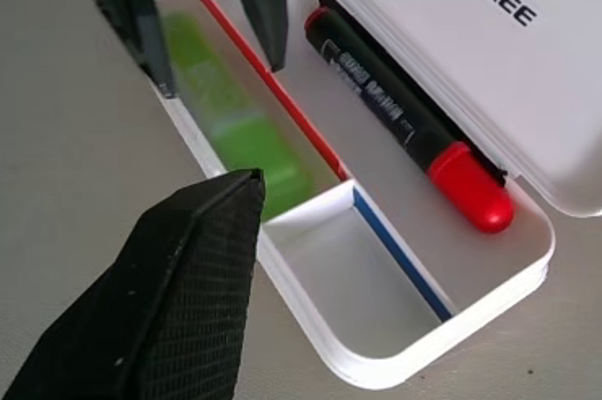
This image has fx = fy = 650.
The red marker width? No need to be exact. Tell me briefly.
20 millimeters wide.
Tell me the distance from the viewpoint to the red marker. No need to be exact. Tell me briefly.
Roughly 301 millimeters.
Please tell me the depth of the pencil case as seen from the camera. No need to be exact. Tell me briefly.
That's 244 millimeters.
